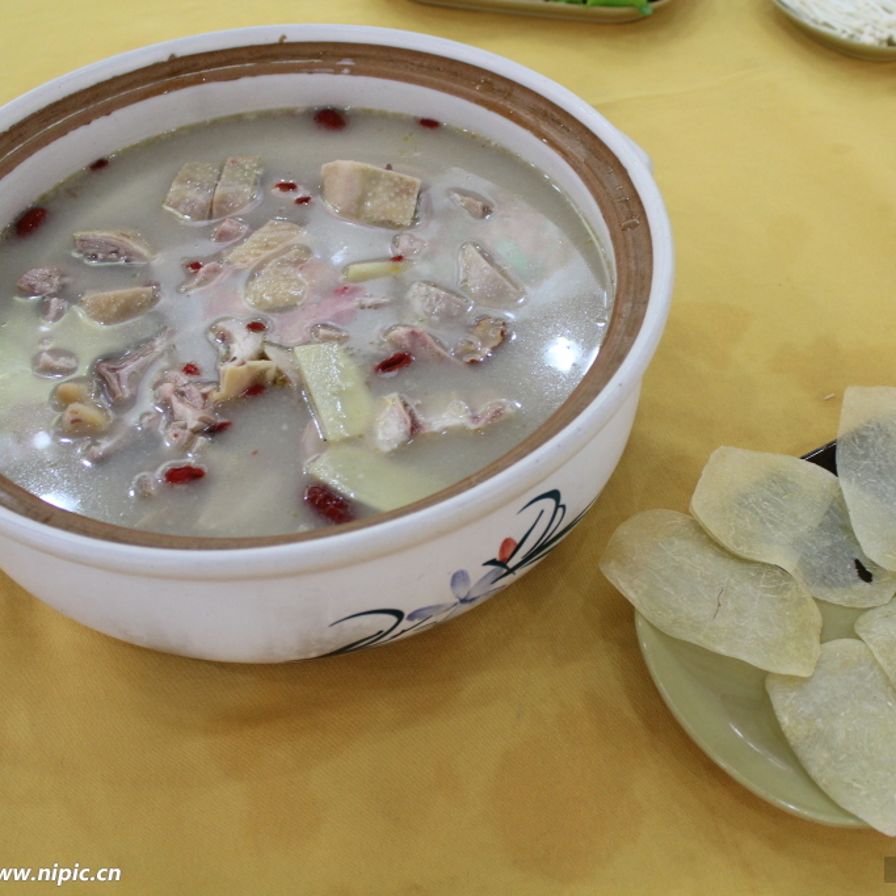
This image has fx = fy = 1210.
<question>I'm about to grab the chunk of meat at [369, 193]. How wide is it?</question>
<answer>About 2.6cm.</answer>
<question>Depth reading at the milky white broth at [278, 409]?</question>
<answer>About 46.6cm.</answer>
